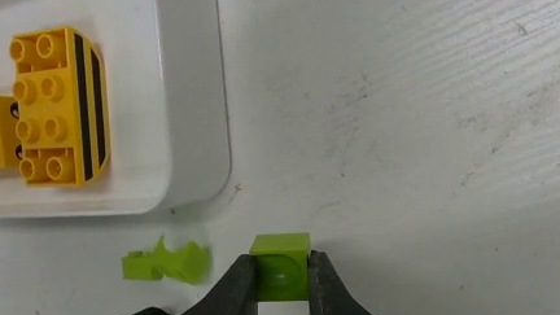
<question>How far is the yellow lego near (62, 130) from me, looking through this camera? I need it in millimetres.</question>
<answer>It's 201 millimetres away.</answer>
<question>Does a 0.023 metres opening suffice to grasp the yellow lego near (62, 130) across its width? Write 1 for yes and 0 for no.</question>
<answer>0</answer>
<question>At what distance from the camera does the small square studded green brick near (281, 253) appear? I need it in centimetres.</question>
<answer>Estimated at 14.0 centimetres.</answer>
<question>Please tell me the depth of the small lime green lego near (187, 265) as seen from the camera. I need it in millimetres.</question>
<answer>Roughly 208 millimetres.</answer>
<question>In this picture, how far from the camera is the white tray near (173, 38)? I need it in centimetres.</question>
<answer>16.8 centimetres or so.</answer>
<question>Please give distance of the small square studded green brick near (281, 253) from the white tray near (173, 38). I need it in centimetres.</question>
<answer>Roughly 8.2 centimetres in a straight line.</answer>
